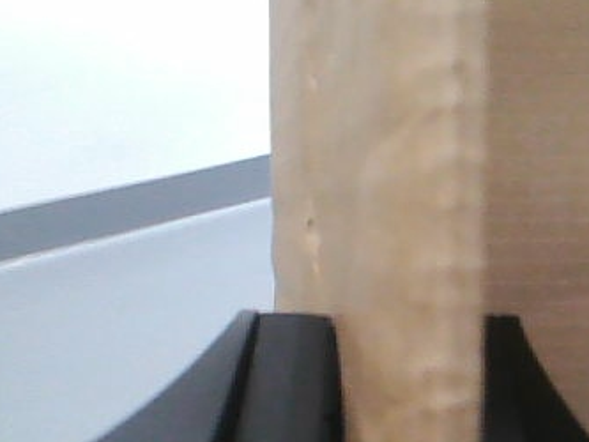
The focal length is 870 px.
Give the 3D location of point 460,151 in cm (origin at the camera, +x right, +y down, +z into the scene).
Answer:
(1.4, -0.6, 7.2)

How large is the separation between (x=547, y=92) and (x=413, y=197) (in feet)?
0.836

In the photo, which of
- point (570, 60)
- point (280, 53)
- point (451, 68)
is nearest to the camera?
point (451, 68)

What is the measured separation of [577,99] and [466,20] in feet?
0.859

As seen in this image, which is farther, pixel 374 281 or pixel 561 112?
pixel 561 112

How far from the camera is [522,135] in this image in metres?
0.318

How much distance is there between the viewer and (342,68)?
107 mm

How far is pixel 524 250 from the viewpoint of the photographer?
1.047ft

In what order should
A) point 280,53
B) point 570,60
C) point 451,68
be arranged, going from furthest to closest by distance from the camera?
point 570,60 > point 280,53 > point 451,68

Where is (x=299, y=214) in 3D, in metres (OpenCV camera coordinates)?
(0.001, -0.001, 0.158)

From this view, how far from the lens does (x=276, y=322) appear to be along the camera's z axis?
11.0cm

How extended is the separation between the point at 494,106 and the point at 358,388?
233 millimetres

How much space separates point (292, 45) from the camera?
0.565 feet

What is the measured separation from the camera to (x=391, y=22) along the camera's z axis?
7.9 cm

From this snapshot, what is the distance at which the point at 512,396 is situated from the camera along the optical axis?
90 mm

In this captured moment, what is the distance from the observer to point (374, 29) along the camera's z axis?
0.278ft

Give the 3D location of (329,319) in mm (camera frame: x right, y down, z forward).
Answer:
(4, 12, 110)

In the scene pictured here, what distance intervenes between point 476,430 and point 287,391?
2.5 centimetres

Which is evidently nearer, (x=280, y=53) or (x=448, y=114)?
(x=448, y=114)

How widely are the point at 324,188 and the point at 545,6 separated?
219 millimetres

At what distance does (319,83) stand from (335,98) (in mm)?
17

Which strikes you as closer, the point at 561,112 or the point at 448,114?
the point at 448,114

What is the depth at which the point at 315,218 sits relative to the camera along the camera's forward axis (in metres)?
0.135
